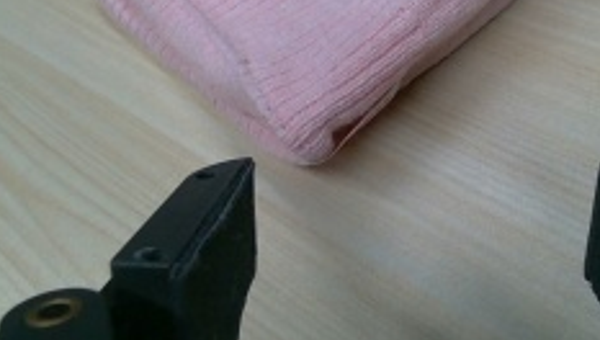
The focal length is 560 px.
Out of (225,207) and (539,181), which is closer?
(225,207)

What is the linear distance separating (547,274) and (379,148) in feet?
0.180

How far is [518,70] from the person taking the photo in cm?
15.3

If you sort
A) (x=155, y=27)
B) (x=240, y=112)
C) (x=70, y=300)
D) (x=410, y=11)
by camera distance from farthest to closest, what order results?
1. (x=155, y=27)
2. (x=240, y=112)
3. (x=410, y=11)
4. (x=70, y=300)

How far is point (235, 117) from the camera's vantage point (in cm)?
16.9

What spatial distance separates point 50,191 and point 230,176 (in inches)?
4.20

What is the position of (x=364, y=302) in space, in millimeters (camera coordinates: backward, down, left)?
(-135, 32, -16)

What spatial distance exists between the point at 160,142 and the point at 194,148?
0.012m

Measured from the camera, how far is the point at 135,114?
184 mm

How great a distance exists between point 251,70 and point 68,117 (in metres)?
0.077

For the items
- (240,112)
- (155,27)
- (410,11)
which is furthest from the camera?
(155,27)

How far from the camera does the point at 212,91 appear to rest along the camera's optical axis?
0.168m

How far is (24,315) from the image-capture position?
0.068 m

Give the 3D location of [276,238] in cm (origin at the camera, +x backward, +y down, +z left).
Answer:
(-15.0, 1.8, 0.6)

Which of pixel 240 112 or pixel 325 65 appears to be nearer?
pixel 325 65

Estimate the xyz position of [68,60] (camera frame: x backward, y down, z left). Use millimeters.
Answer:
(-205, -39, 80)

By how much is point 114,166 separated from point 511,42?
124mm

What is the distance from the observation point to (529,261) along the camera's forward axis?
12.8cm

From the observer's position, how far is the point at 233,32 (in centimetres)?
16.4

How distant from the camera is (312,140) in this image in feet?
0.440

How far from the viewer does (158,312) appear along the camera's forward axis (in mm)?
69

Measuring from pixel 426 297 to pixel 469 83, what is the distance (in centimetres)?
6.3
